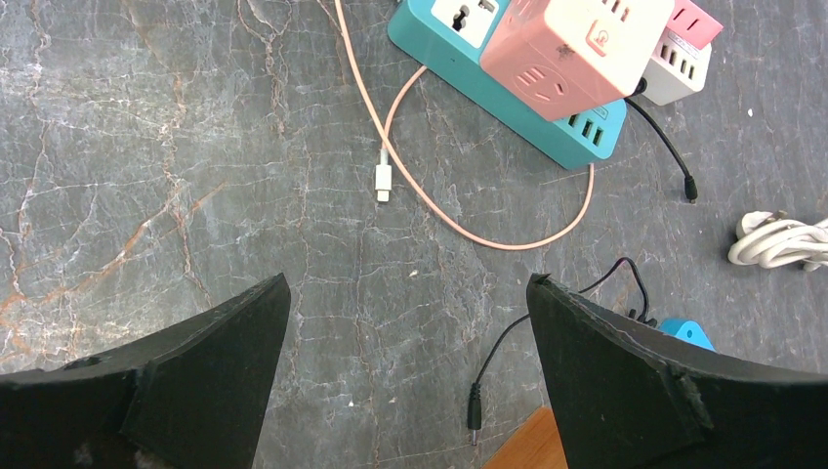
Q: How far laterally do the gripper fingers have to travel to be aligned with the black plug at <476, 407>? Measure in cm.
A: right 4.0
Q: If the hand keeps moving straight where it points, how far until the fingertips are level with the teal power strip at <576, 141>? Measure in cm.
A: 12.8
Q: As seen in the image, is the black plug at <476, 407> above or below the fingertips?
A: below
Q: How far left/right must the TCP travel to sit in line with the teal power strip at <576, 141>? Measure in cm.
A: right 10.3
